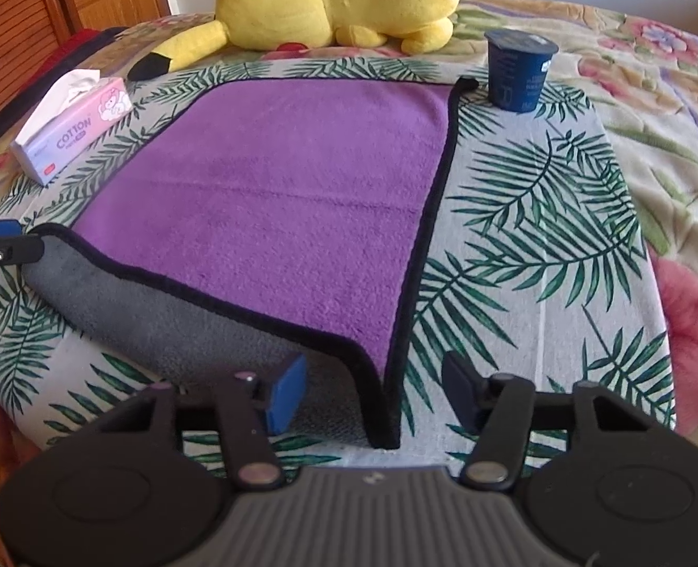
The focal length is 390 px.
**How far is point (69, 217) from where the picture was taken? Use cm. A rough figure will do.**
28 cm from the camera.

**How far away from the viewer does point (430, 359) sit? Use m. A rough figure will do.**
About 0.18 m from the camera.

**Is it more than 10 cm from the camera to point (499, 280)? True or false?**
true

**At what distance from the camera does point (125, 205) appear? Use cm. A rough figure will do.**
Around 28 cm.

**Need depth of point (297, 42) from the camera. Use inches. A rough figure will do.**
About 19 in from the camera.

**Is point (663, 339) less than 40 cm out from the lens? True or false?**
true

